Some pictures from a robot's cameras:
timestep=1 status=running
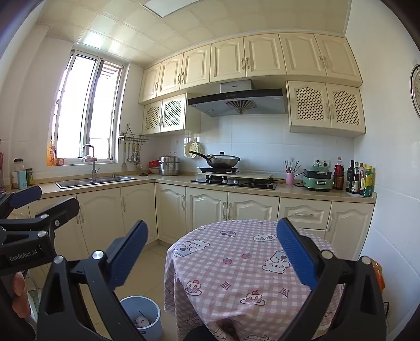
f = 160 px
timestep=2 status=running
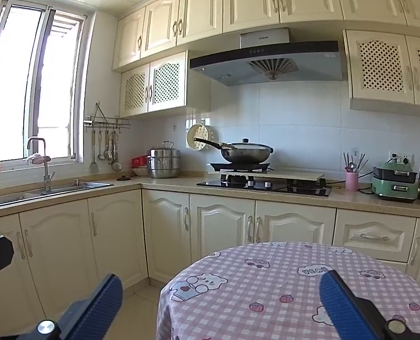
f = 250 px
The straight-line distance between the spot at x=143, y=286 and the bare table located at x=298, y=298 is 153.2cm.
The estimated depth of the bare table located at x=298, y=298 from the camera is 41.5cm.
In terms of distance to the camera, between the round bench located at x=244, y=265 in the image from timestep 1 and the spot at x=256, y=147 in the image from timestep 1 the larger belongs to the spot at x=256, y=147 in the image from timestep 1.
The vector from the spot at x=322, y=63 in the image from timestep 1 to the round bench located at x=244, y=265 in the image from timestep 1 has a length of 161.5cm.
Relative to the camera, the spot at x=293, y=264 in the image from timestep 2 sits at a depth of 57.1cm.
